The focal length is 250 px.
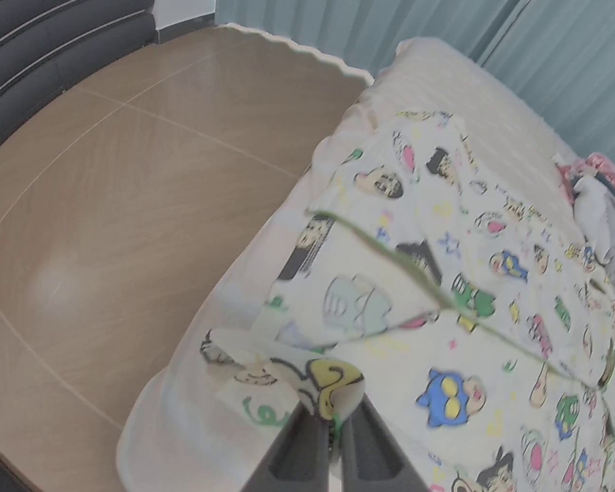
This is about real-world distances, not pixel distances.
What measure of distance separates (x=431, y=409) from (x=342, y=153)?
0.247m

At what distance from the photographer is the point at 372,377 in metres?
0.133

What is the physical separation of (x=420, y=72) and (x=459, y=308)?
0.557 meters

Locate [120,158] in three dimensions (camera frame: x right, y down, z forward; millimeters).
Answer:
(-606, -283, 681)

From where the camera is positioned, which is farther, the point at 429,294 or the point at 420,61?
the point at 420,61

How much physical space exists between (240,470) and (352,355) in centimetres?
9.1

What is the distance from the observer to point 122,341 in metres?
0.462

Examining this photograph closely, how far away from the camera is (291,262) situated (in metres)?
0.170

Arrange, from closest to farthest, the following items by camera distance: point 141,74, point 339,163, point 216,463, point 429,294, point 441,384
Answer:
point 216,463 < point 441,384 < point 429,294 < point 339,163 < point 141,74

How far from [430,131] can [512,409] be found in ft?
0.988

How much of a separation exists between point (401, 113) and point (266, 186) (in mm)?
521

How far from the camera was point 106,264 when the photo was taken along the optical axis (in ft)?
1.735

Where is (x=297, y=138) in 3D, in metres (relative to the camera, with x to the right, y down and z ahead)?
(-0.042, -0.403, 0.891)

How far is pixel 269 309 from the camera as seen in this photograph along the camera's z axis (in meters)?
0.150

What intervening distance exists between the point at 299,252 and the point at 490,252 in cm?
19.7

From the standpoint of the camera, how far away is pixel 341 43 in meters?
1.228

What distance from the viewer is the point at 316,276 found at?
160mm

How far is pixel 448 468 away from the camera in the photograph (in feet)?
0.346

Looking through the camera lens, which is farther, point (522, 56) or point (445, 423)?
point (522, 56)

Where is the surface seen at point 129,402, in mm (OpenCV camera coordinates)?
(-381, 321, 406)

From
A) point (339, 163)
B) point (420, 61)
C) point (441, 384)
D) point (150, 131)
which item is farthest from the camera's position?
point (150, 131)

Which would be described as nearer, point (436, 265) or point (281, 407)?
point (281, 407)

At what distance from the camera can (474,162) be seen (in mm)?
305
